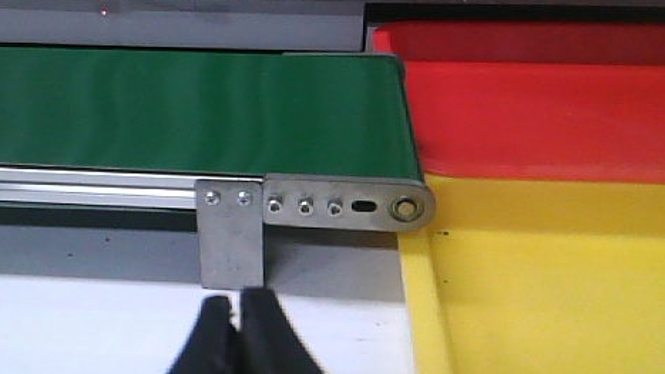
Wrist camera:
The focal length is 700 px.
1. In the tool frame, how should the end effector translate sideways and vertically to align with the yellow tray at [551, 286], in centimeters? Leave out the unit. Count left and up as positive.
[-16.0, -11.9]
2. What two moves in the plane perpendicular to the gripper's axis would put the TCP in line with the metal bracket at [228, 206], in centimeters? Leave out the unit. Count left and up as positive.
[0.6, -7.4]
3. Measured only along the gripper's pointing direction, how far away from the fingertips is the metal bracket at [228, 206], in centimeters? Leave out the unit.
21.6
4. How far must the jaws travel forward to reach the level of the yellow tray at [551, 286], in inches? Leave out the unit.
8.6
